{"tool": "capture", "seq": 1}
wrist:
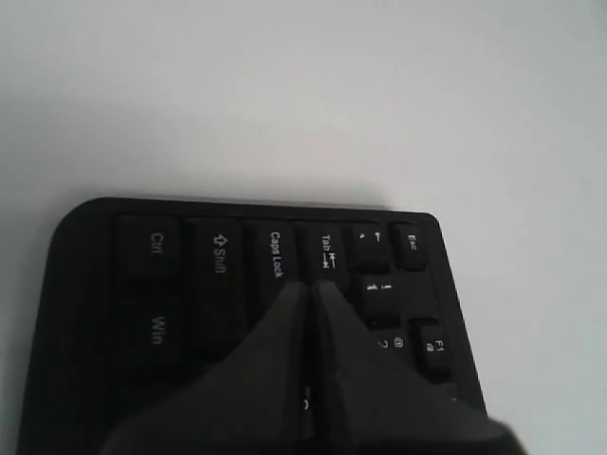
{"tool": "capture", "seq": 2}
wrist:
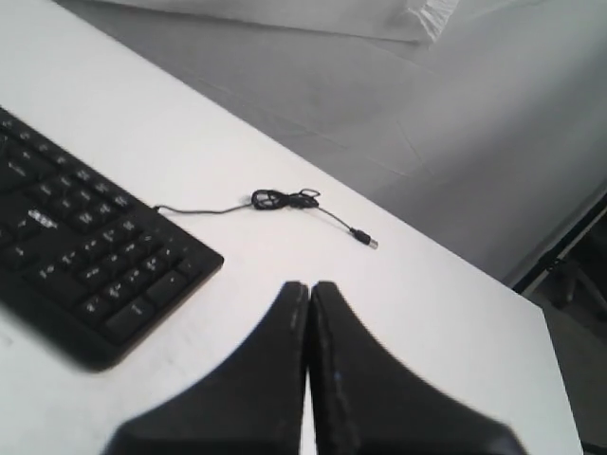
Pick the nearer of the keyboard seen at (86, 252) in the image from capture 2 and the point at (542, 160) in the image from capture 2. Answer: the keyboard seen at (86, 252) in the image from capture 2
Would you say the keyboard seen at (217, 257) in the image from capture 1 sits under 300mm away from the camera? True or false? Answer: true
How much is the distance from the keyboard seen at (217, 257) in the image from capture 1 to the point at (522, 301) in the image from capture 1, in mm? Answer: about 156mm
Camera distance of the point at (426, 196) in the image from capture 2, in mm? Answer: about 1034mm
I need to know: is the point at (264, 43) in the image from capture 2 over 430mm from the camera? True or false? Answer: true
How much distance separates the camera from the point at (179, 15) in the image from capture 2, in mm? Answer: about 1030mm
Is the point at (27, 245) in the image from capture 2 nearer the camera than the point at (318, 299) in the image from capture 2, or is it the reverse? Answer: the point at (318, 299) in the image from capture 2
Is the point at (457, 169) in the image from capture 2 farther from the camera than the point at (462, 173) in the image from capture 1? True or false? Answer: true
